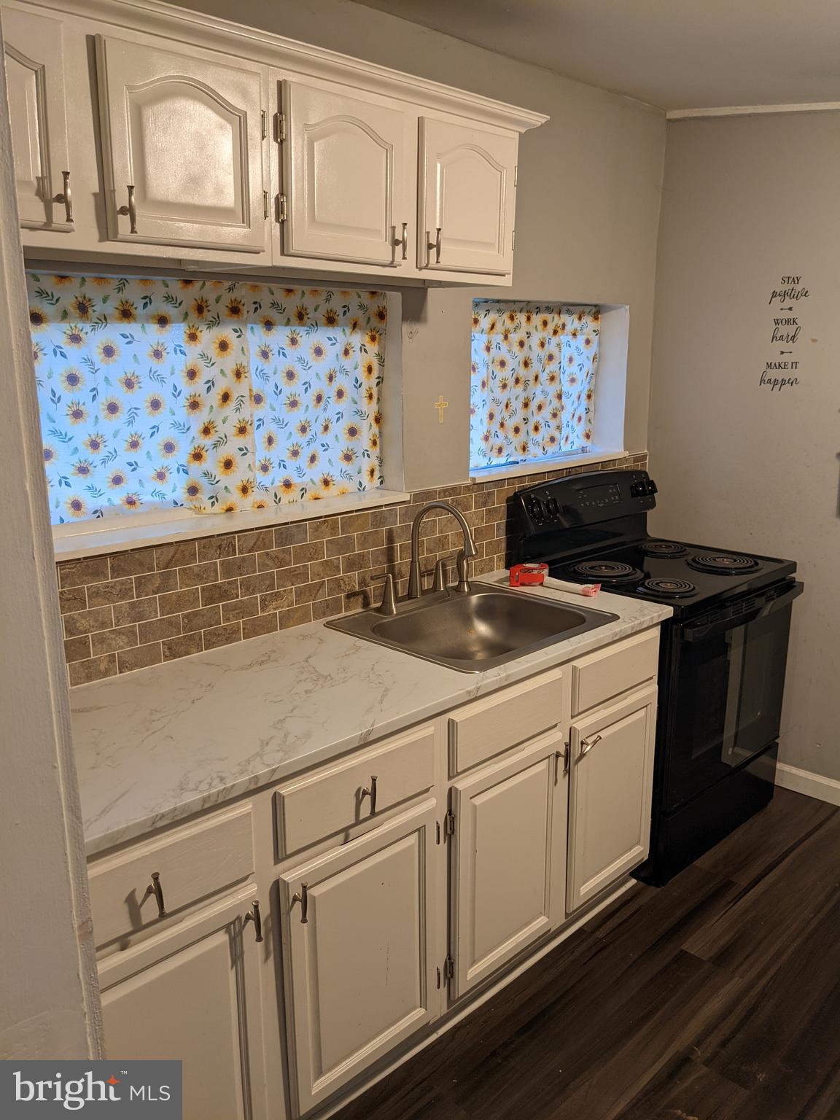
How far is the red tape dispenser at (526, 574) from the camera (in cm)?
278.1
